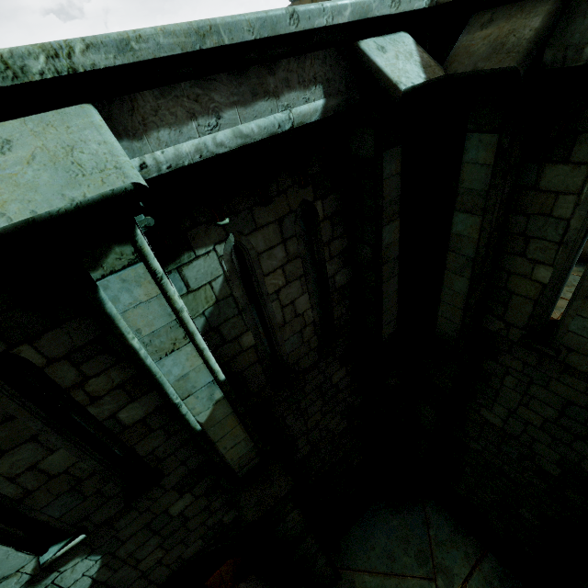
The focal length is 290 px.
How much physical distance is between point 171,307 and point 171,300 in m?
0.07

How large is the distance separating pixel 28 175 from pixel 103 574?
5178mm

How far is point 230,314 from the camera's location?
140 inches

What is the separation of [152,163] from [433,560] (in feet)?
33.1

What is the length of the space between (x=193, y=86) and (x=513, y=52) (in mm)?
2660

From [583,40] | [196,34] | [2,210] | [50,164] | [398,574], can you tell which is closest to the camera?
[2,210]

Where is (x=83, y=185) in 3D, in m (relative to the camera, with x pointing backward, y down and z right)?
(-1.62, -0.60, -1.16)

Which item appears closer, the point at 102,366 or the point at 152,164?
the point at 152,164

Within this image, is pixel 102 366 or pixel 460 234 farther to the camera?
pixel 460 234

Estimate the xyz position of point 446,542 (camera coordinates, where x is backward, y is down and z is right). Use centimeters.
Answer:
(-741, 627, 386)

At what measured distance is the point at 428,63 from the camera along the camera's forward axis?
2865 mm

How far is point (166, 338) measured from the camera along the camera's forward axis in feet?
8.69

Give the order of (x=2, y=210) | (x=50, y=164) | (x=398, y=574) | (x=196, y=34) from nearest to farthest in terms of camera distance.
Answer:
(x=2, y=210), (x=50, y=164), (x=196, y=34), (x=398, y=574)

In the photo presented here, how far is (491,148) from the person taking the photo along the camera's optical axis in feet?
10.4

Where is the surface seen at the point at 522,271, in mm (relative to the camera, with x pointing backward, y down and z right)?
(-4008, -307, 3112)

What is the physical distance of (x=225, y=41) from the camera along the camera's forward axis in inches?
81.9

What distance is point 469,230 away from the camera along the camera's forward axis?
12.6 ft

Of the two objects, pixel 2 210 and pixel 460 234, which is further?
pixel 460 234

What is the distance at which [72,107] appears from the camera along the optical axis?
179 centimetres

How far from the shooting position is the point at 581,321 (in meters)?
3.74

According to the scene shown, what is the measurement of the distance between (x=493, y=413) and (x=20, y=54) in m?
7.50

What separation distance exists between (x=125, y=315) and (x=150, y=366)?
55cm

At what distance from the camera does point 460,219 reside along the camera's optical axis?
151 inches
